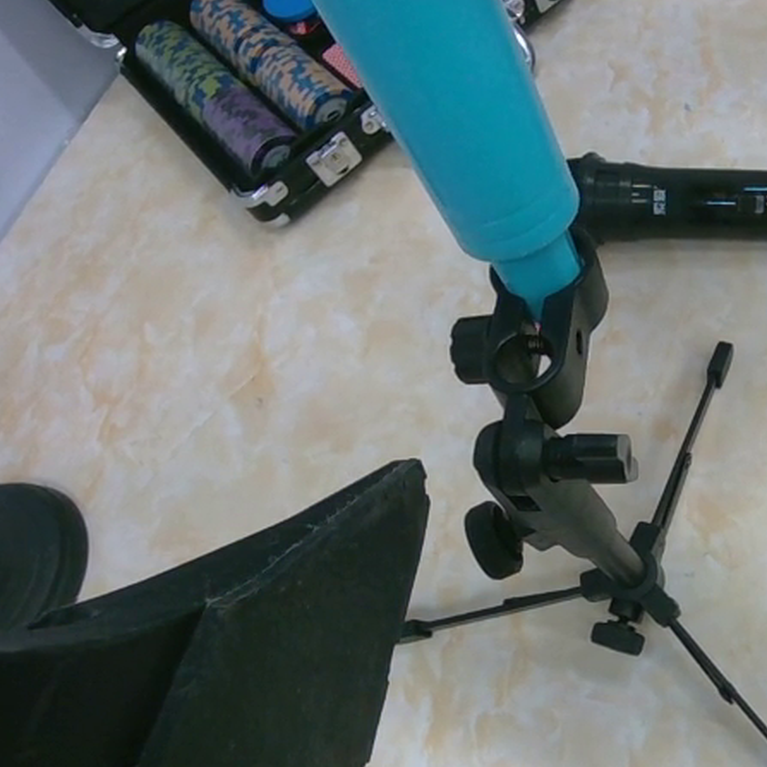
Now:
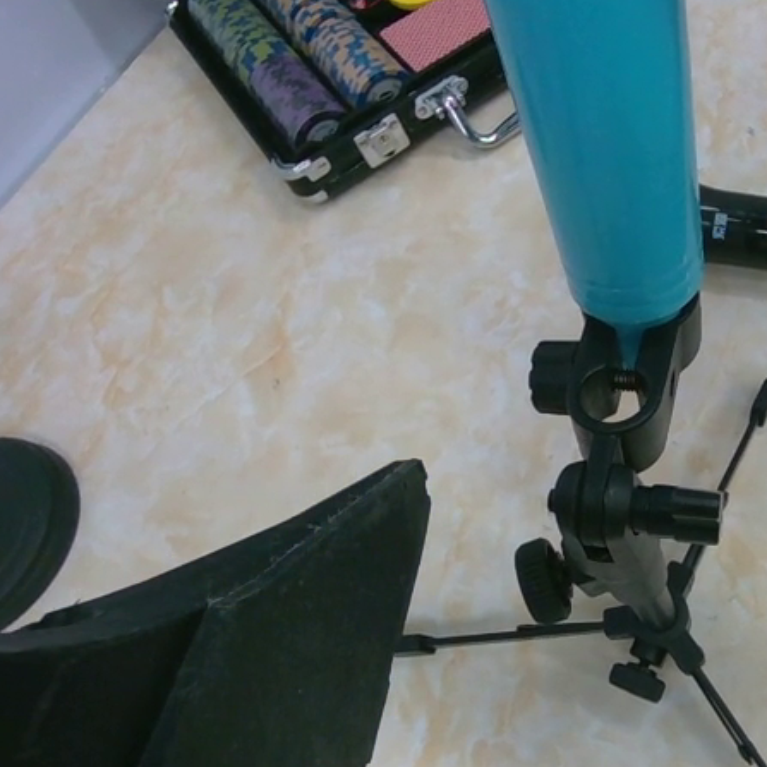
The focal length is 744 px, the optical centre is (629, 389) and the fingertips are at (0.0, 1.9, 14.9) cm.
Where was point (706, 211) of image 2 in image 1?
[643, 187]
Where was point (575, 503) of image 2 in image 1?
[493, 459]
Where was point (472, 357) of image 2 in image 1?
[442, 356]
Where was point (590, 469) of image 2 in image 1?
[505, 427]
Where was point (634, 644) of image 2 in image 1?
[611, 603]
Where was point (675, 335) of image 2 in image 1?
[573, 295]
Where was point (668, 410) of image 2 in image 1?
[578, 367]
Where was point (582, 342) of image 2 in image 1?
[495, 314]
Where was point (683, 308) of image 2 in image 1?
[581, 266]
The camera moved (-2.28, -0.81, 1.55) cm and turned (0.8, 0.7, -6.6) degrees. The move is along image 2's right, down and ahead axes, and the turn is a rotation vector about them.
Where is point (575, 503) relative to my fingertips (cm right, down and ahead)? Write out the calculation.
Match in image 1: (493, 459)
Lens distortion: small
With the camera's turn undone = (493, 459) rotated by (-0.8, -0.7, 6.6) degrees = (476, 453)
Shift in x = 476 - 575 = -99 px
Pixels from centre = 476 - 629 = -153 px
Depth = (focal length × move right - pixels from centre × move ahead) / shift = (744 × (-2.28) - (-153) × 1.55) / (-99) = (-1696.32 - (-237.15)) / (-99) = -1459.17 / (-99) = 14.7 cm
Right of the camera = (x - centre x) × depth / focal length = (575 - 629) × 14.7 / 744 = -1.1 cm
Down from the camera = (y - centre y) × depth / focal length = (503 - 389) × 14.7 / 744 = 2.3 cm
Offset = (right, down, depth) - fingertips = (-1.1, 2.3, 14.7) - (0.0, 1.9, 14.9) = (-1.1, 0.4, -0.2) cm
If I closed now, would that point be between the fingertips? yes
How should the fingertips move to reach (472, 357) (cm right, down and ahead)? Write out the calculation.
Match in image 1: (442, 356)
Lens distortion: small
With the camera's turn undone = (442, 356) rotated by (-0.8, -0.7, 6.6) degrees = (437, 344)
Shift in x = 437 - 472 = -35 px
Pixels from centre = 437 - 629 = -192 px
Depth = (focal length × move right - pixels from centre × move ahead) / shift = (744 × (-2.28) - (-192) × 1.55) / (-35) = (-1696.32 - (-297.6)) / (-35) = -1398.72 / (-35) = 40.0 cm
Right of the camera = (x - centre x) × depth / focal length = (472 - 629) × 40.0 / 744 = -8.4 cm
Down from the camera = (y - centre y) × depth / focal length = (357 - 389) × 40.0 / 744 = -1.7 cm
Offset = (right, down, depth) - fingertips = (-8.4, -1.7, 40.0) - (0.0, 1.9, 14.9) = (-8.4, -3.6, 25.1) cm
If I closed now, would that point be between the fingertips? no
